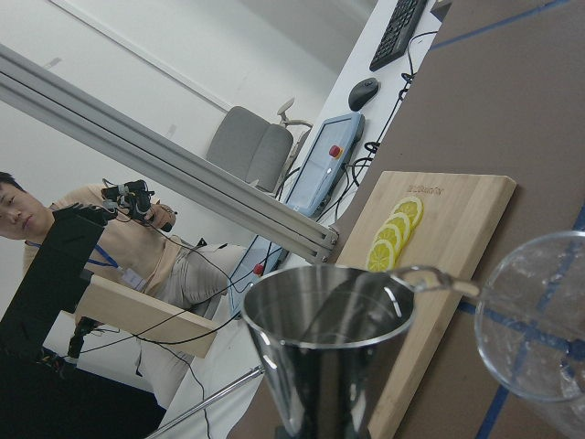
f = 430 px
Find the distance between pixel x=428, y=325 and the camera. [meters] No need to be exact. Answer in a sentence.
Pixel x=428, y=325 sits 0.44 meters from the camera.
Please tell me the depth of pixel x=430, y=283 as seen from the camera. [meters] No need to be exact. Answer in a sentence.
Looking through the camera, pixel x=430, y=283 is about 0.45 meters away.
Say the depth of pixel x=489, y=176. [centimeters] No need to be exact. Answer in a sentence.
Looking through the camera, pixel x=489, y=176 is about 46 centimeters away.
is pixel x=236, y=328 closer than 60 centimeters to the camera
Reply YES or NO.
NO
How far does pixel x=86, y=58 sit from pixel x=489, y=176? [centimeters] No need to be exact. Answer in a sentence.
Taking depth into account, pixel x=489, y=176 and pixel x=86, y=58 are 236 centimeters apart.
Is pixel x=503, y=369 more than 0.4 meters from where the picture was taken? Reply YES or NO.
NO
